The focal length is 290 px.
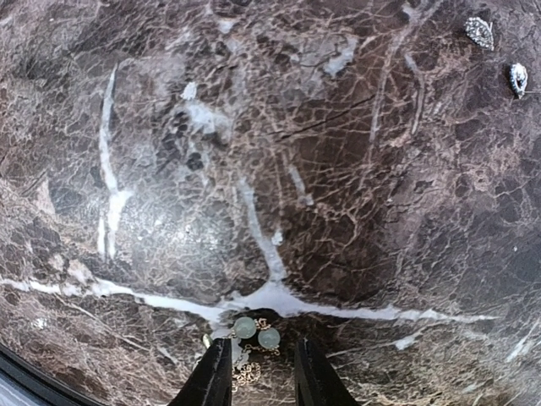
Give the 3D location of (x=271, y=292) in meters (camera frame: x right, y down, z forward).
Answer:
(0.003, 0.031, 0.098)

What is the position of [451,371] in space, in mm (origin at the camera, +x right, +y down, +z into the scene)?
(90, 80, 102)

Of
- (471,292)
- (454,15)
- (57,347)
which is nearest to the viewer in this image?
(454,15)

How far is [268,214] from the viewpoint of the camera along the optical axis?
92 mm

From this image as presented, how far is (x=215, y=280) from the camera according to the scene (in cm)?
9.9

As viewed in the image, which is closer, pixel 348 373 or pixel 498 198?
pixel 498 198

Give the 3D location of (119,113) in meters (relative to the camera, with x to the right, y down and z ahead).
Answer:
(-0.049, -0.031, 0.089)

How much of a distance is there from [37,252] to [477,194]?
0.18 meters

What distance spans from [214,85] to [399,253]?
0.270 ft

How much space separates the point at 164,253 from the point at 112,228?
2.3cm

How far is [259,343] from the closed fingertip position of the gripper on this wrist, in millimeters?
10

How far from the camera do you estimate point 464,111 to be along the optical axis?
0.256 ft

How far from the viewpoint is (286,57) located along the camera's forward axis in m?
0.08

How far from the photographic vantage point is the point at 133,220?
97mm

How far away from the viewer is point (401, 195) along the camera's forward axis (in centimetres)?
8.7

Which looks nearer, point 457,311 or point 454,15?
point 454,15

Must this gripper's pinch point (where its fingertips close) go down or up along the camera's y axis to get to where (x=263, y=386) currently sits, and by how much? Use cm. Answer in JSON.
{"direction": "down", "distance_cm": 2.8}

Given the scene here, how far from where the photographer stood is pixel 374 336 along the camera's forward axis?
0.326 ft

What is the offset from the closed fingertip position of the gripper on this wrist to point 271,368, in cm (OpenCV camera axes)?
(0.3, 1.6, 1.3)

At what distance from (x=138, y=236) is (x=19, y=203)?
0.07 metres

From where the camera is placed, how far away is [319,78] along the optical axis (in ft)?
0.27

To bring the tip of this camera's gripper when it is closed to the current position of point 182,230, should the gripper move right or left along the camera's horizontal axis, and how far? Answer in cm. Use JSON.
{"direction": "left", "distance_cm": 2.8}

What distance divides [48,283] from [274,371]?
112 millimetres

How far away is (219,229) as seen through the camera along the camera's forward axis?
0.311 feet

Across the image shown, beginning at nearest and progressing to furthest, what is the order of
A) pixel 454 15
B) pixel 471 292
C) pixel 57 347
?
pixel 454 15 < pixel 471 292 < pixel 57 347

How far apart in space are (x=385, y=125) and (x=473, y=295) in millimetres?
79
